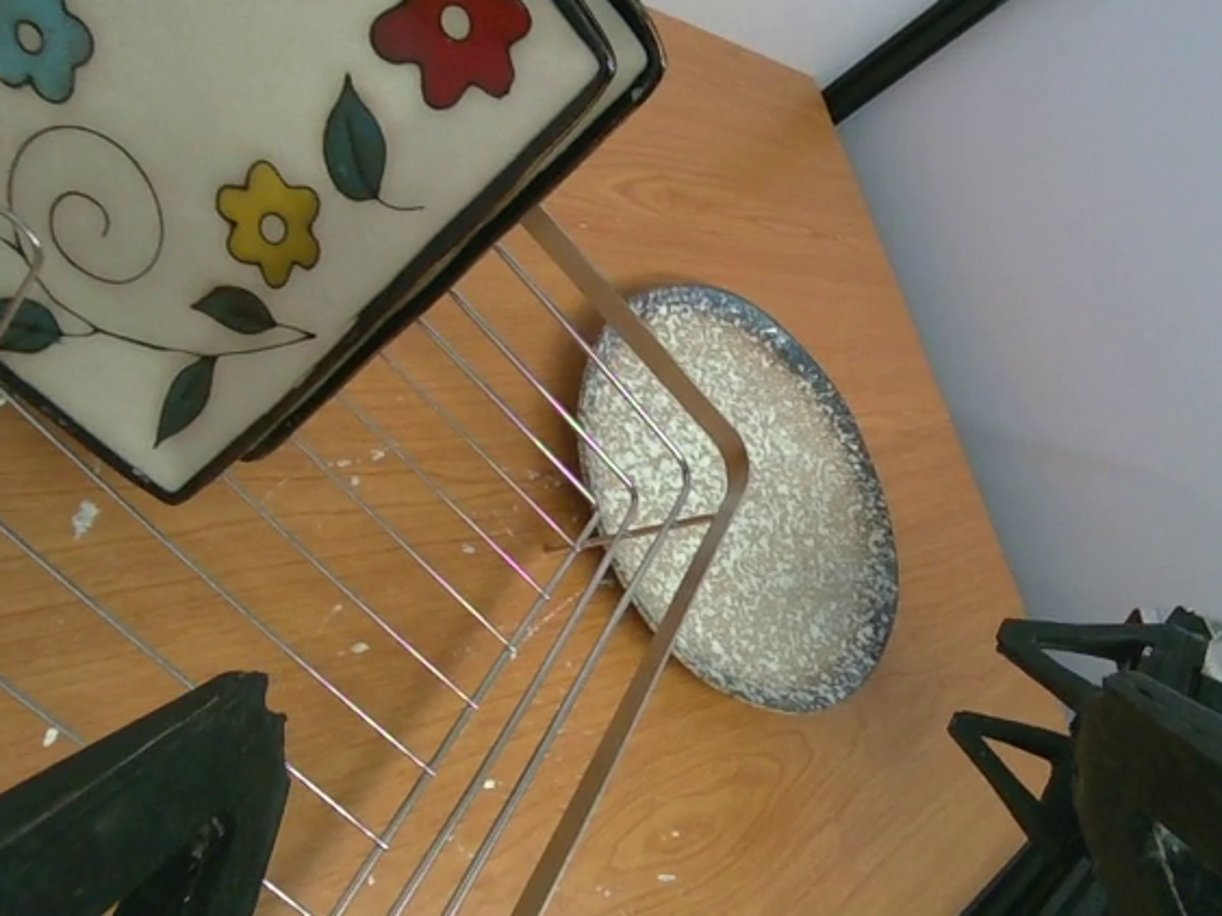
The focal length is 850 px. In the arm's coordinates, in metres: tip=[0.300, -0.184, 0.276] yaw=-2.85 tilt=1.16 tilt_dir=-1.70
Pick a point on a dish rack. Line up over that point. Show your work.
Dish rack: at (406, 565)
Where the gripper would land: (109, 863)
Gap right in the picture ≈ 0.079 m
Gap up in the picture ≈ 0.121 m
Picture right, in the arm's axes = (cos(yaw), sin(yaw)) = (cos(-2.85), sin(-2.85)) = (-0.958, -0.287)
Picture up, in the arm's axes = (-sin(yaw), cos(yaw)) = (0.287, -0.958)
Move = gap right · picture right + gap up · picture up = 0.079 · (-0.958, -0.287) + 0.121 · (0.287, -0.958) = (-0.041, -0.139) m
Goal = tip + move = (0.300, -0.184) + (-0.041, -0.139) = (0.259, -0.323) m
Length of the move = √((-0.041)² + (-0.139)²) = 0.145 m
Lined up before the move (within 0.02 m)? 0.145 ≥ 0.02, so no
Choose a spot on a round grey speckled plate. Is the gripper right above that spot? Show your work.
Round grey speckled plate: at (788, 626)
Where the gripper would land: (109, 863)
Gap right in the picture ≈ 0.321 m
Gap up in the picture ≈ 0.145 m
Picture right, in the arm's axes = (cos(yaw), sin(yaw)) = (cos(-2.85), sin(-2.85)) = (-0.958, -0.287)
Picture up, in the arm's axes = (-sin(yaw), cos(yaw)) = (0.287, -0.958)
Move = gap right · picture right + gap up · picture up = 0.321 · (-0.958, -0.287) + 0.145 · (0.287, -0.958) = (-0.266, -0.231) m
Goal = tip + move = (0.300, -0.184) + (-0.266, -0.231) = (0.034, -0.415) m
Length of the move = √((-0.266)² + (-0.231)²) = 0.352 m
Lined up (within 0.02 m)? 0.352 ≥ 0.02, so no
